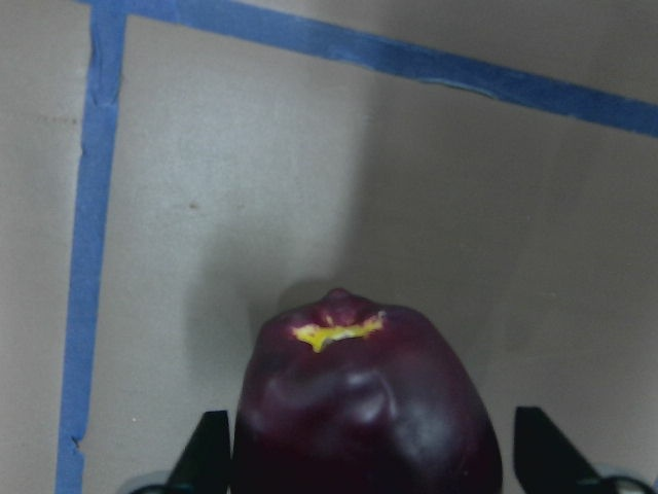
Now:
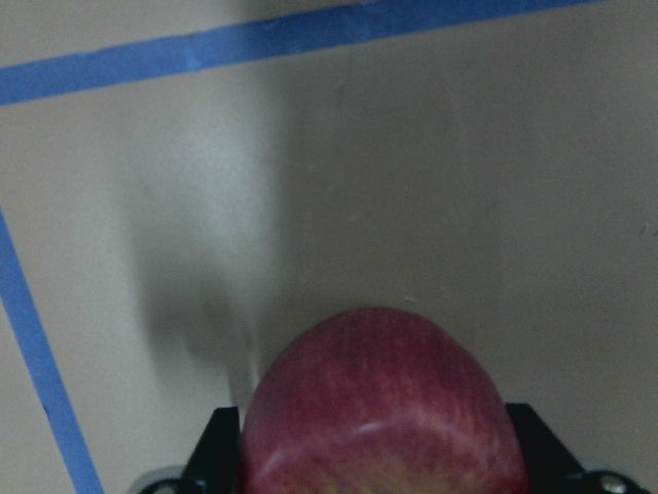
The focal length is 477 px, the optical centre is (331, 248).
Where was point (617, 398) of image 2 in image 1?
out of view
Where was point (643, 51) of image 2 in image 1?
out of view
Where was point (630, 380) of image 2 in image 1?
out of view
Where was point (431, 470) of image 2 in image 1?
out of view
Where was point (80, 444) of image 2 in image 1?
out of view
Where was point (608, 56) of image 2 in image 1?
out of view
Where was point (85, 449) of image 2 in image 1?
out of view
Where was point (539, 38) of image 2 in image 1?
out of view
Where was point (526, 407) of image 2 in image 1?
on the gripper
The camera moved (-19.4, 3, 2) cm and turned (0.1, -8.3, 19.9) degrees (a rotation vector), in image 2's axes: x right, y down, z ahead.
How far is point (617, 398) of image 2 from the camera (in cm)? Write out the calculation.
Same point in image 1: out of view, so can't triangulate
Depth by eye ≈ 16.3 cm
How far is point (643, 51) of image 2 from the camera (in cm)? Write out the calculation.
Same point in image 1: out of view, so can't triangulate
Depth by eye ≈ 13.2 cm
